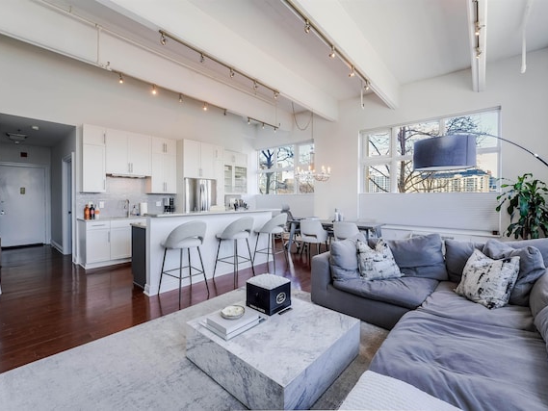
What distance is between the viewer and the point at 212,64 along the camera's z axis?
450 cm

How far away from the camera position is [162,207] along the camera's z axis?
19.8ft

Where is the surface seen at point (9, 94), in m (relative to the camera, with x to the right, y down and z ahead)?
(-4.15, -1.73, 4.02)

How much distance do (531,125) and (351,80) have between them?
2938mm

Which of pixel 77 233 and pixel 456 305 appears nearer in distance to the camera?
pixel 456 305

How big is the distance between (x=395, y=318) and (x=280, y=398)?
1508 mm

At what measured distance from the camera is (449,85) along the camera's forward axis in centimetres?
502

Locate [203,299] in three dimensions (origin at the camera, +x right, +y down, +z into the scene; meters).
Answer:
(-0.86, 1.15, 3.22)

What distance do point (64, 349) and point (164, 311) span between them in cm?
92

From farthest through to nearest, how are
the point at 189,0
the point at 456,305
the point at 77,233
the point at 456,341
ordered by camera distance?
the point at 77,233
the point at 189,0
the point at 456,305
the point at 456,341

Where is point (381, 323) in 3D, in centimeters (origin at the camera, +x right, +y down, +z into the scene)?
(100, 111, 254)

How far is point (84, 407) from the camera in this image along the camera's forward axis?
1.54 m

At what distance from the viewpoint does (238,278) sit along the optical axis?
405cm

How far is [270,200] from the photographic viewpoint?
26.5 ft

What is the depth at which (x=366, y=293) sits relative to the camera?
8.44 ft

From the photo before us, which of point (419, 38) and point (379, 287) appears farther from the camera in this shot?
point (419, 38)

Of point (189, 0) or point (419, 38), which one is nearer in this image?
point (189, 0)

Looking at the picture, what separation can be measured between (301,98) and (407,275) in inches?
148

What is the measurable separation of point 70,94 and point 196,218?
11.2 feet

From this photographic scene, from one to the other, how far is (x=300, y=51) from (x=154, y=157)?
11.5ft

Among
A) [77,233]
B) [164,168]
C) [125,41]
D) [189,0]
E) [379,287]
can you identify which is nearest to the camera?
[379,287]

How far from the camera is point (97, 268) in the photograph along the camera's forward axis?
4.56 m

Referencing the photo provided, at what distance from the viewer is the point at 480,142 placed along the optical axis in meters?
4.91
